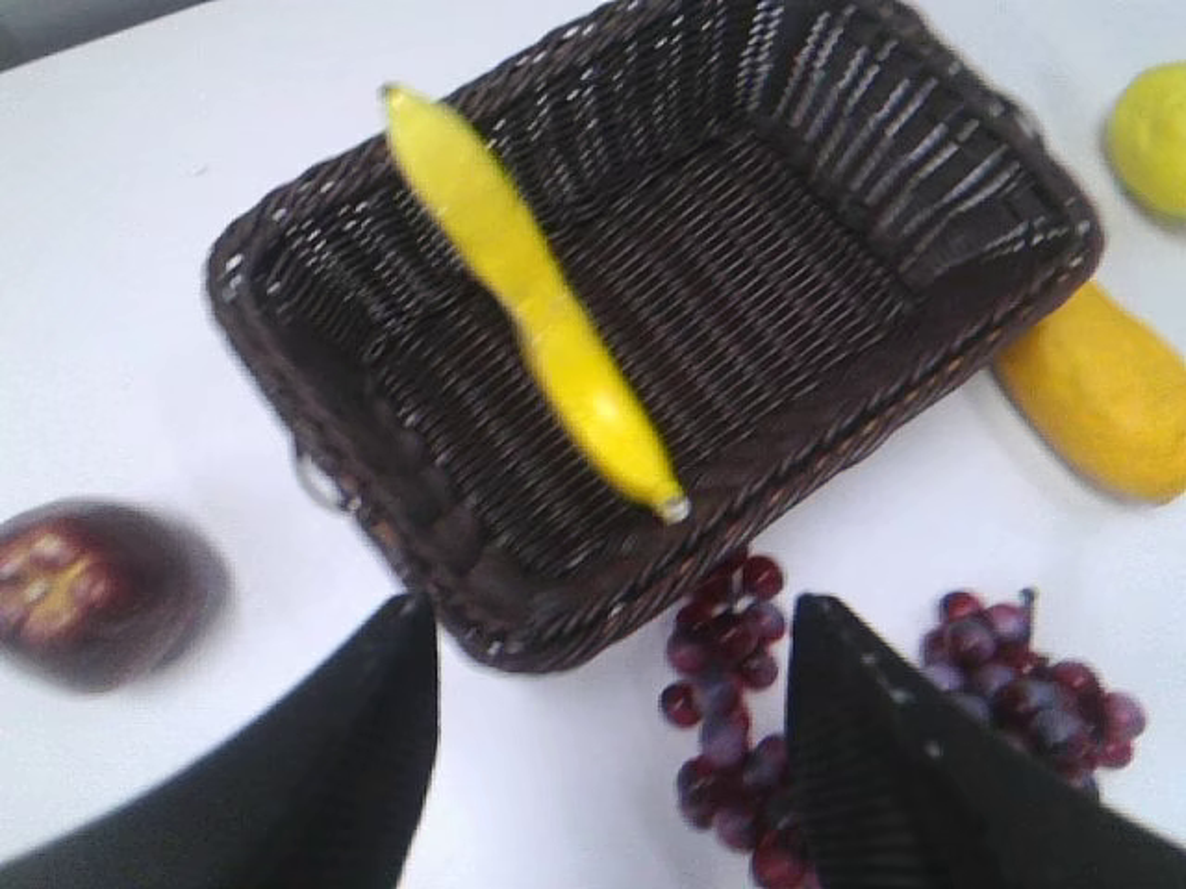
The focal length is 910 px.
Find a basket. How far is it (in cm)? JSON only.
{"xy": [371, 500], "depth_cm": 29.1}
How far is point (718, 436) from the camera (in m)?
0.389
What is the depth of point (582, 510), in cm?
37.7
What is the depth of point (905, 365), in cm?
30.3
